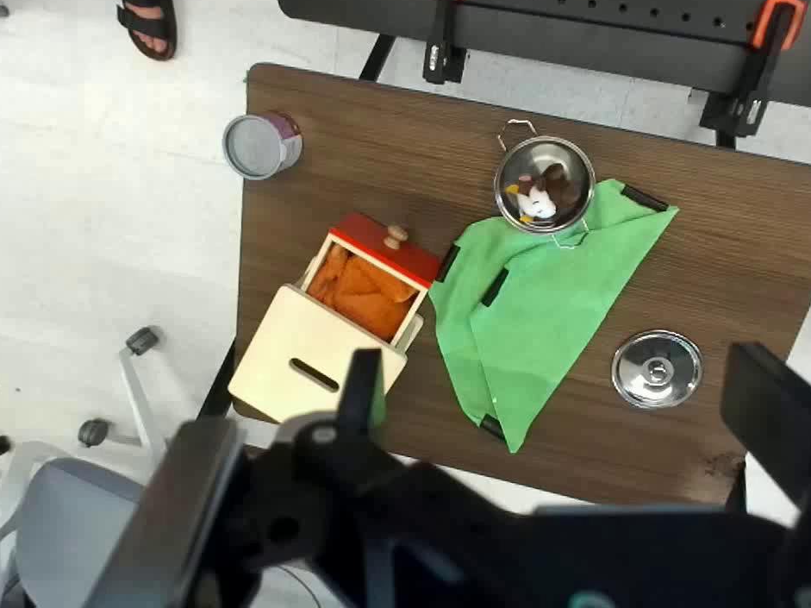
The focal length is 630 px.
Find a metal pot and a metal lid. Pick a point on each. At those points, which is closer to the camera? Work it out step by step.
Metal pot: pixel (545, 184), depth ≈ 62.2 cm
Metal lid: pixel (657, 368), depth ≈ 70.5 cm
Depths: 62.2 < 70.5
Closer: metal pot
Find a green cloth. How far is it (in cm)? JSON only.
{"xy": [536, 307], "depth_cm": 70.2}
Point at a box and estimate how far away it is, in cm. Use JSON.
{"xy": [290, 345], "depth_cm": 66.6}
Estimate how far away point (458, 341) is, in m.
0.732
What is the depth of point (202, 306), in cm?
166.9
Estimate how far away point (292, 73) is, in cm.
67.6
